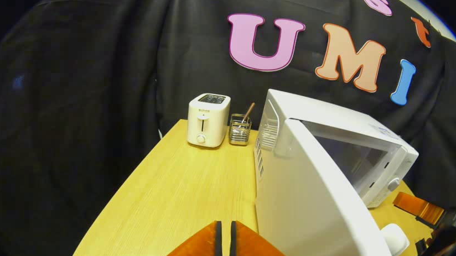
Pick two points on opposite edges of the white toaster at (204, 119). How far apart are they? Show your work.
Actual span ≈ 12.5 cm
Edge pixels: (187, 117), (226, 122)
Apparent span = √((226 − 187)² + (122 − 117)²) = 39 px
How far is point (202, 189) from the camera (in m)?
0.412
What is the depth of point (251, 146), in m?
0.636
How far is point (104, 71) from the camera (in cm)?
40.4
